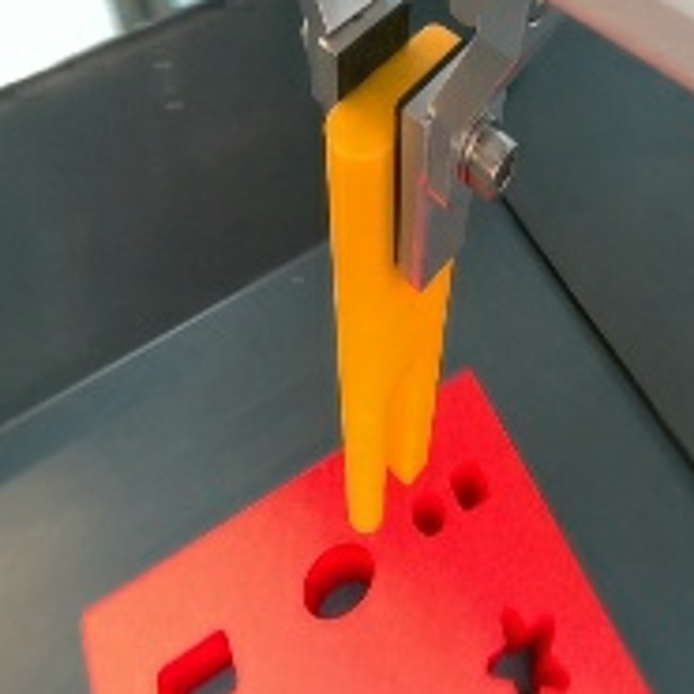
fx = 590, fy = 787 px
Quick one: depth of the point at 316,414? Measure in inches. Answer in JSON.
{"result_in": 15.4}
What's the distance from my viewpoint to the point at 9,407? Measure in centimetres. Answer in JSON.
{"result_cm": 39.7}
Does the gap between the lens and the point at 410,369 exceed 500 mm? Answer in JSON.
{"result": false}
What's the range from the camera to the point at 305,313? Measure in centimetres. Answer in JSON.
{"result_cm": 42.6}
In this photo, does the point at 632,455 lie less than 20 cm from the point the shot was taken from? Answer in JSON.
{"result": false}
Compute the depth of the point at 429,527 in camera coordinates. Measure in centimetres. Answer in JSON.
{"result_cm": 32.6}
